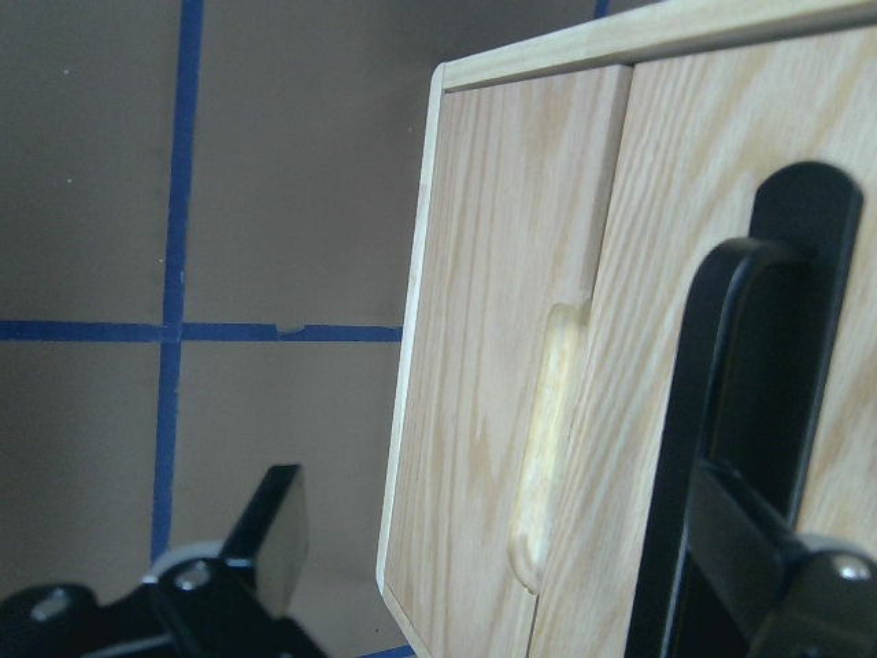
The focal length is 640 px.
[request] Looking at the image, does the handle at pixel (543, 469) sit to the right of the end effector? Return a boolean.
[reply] True
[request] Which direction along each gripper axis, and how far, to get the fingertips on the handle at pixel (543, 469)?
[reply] 2.4 centimetres right / 3.8 centimetres down / 9.1 centimetres forward
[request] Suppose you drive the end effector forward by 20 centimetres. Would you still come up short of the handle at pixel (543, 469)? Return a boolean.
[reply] False
